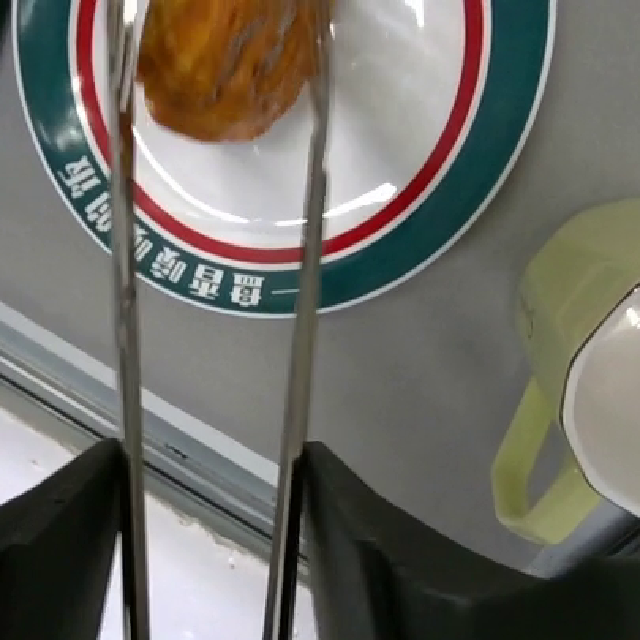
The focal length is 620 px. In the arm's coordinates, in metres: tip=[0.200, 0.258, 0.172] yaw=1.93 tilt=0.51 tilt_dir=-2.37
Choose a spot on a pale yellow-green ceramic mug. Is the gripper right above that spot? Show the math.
Pale yellow-green ceramic mug: pixel (623, 296)
Spot straight below the gripper: (292, 299)
Error right in the image: about 0.096 m
Error up in the image: about 0.033 m
Image right, in the arm's axes = (cos(yaw), sin(yaw)) = (cos(1.93), sin(1.93)) = (-0.352, 0.936)
Image up, in the arm's axes = (-sin(yaw), cos(yaw)) = (-0.936, -0.352)
Move = error right * image right + error up * image up = 0.096 * (-0.352, 0.936) + 0.033 * (-0.936, -0.352) = (-0.065, 0.078) m
Target = tip + move = (0.200, 0.258) + (-0.065, 0.078) = (0.135, 0.336) m
Distance to move = sqrt((-0.065)^2 + 0.078^2) = 0.102 m
Lined up (within 0.02 m)? 0.102 >= 0.02, so no
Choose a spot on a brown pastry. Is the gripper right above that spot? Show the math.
Brown pastry: pixel (226, 64)
Spot straight below the gripper: (292, 299)
Error right in the image: about -0.020 m
Error up in the image: about 0.091 m
Image right, in the arm's axes = (cos(yaw), sin(yaw)) = (cos(1.93), sin(1.93)) = (-0.352, 0.936)
Image up, in the arm's axes = (-sin(yaw), cos(yaw)) = (-0.936, -0.352)
Move = error right * image right + error up * image up = -0.020 * (-0.352, 0.936) + 0.091 * (-0.936, -0.352) = (-0.078, -0.051) m
Target = tip + move = (0.200, 0.258) + (-0.078, -0.051) = (0.122, 0.207) m
Distance to move = sqrt((-0.078)^2 + (-0.051)^2) = 0.093 m
Lined up (within 0.02 m)? 0.093 >= 0.02, so no
